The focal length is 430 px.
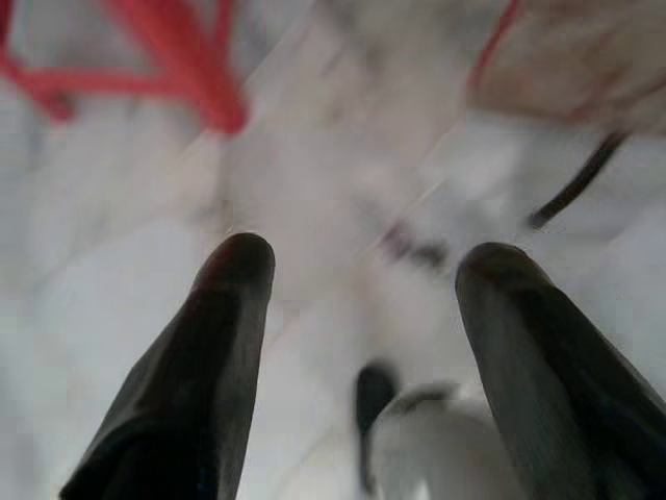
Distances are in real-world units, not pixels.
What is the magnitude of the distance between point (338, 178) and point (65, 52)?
60.0 cm

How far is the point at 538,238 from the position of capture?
2.166 feet

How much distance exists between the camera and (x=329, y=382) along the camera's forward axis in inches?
25.11

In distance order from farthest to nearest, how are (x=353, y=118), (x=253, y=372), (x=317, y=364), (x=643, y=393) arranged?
(x=353, y=118), (x=317, y=364), (x=253, y=372), (x=643, y=393)

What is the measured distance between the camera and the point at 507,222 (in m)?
0.664

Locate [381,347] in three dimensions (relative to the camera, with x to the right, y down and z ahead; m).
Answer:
(0.072, 0.149, 0.642)

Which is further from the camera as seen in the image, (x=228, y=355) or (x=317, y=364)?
(x=317, y=364)

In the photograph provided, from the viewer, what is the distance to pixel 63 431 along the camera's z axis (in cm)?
64.0

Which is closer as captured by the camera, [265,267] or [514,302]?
[514,302]

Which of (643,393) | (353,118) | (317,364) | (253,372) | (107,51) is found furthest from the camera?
(107,51)

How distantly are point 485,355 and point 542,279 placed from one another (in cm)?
2.0

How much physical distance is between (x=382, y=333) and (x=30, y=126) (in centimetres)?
73.8

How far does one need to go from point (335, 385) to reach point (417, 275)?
20.9cm

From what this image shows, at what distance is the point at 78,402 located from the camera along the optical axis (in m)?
0.644

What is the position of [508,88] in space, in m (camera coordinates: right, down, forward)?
(0.166, -0.153, 0.400)

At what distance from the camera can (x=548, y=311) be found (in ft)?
0.232

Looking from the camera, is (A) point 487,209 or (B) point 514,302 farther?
(A) point 487,209

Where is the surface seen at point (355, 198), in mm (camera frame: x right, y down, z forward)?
(34, -80, 675)

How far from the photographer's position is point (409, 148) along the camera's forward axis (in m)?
0.697

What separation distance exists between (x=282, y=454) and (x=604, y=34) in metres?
0.628

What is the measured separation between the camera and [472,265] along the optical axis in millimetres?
98

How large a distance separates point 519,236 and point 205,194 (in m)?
0.504

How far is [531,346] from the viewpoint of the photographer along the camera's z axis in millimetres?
68
